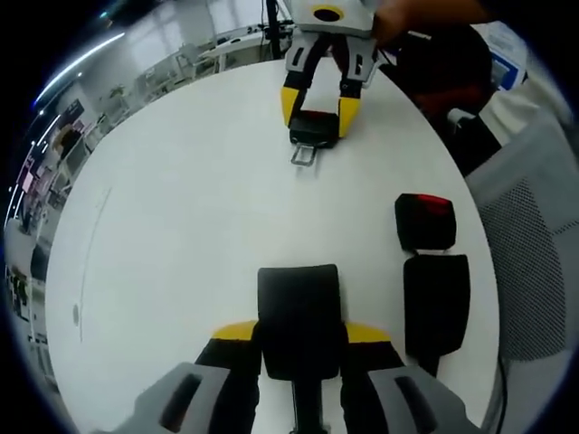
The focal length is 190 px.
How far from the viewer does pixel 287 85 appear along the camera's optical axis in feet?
0.559

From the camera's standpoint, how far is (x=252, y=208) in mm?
165

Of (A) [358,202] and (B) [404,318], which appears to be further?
(A) [358,202]

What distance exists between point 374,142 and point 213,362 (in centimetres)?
24.1

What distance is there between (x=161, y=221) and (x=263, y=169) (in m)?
0.123

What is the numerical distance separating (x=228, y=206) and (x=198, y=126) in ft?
0.588

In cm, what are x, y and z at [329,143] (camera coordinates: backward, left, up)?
(-18.4, -3.5, 9.0)

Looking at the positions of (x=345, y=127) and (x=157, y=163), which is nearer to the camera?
(x=345, y=127)

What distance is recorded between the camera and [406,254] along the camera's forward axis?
5.43 inches

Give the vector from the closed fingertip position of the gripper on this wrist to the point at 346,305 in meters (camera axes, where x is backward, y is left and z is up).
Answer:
(-0.011, -0.032, 0.004)

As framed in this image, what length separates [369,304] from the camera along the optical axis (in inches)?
4.92

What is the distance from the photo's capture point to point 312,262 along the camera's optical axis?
0.142 metres

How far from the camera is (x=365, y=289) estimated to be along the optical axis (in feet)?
0.426

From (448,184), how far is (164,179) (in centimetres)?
34.2

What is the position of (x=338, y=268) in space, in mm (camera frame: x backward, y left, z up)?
(-138, -31, -29)

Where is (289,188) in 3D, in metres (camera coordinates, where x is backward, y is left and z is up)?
(-0.171, 0.007, 0.037)

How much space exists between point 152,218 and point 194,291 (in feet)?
0.348

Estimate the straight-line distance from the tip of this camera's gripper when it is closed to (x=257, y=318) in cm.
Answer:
3.5

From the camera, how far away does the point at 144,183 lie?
199 millimetres

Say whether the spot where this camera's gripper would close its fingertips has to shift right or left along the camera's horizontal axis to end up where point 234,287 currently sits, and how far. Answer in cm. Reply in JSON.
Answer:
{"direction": "left", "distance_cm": 5.1}

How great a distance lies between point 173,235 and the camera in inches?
6.26

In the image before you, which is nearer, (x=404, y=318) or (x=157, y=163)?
(x=404, y=318)

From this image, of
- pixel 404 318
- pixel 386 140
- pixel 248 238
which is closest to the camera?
pixel 404 318

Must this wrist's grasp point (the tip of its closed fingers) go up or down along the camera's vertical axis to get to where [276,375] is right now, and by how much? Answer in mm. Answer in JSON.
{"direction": "down", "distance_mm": 24}

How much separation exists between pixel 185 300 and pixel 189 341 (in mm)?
34

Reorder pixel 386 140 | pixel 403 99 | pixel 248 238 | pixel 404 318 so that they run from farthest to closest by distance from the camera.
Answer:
1. pixel 403 99
2. pixel 386 140
3. pixel 248 238
4. pixel 404 318

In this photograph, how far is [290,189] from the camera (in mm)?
171
